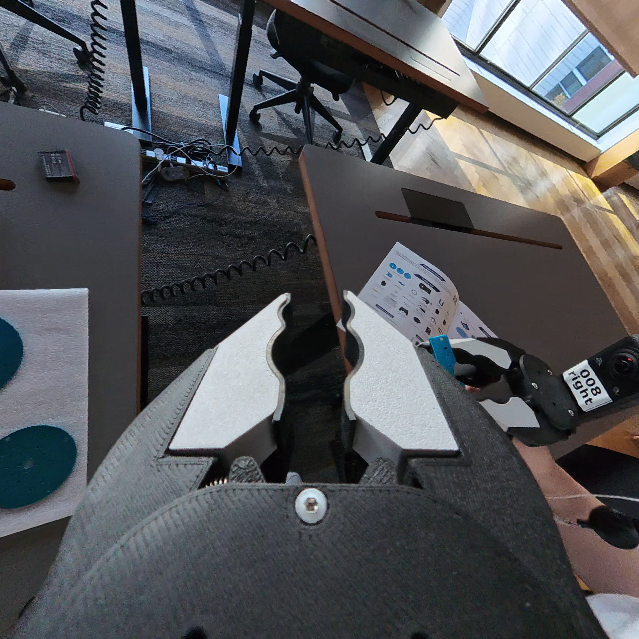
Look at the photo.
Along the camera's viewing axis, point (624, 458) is 0.76 m out.
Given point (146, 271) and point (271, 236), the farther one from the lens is point (271, 236).
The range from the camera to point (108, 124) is 1.25 m.
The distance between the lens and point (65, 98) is 1.22 m.
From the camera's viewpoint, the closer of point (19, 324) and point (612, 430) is point (19, 324).
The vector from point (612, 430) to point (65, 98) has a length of 3.95 m.
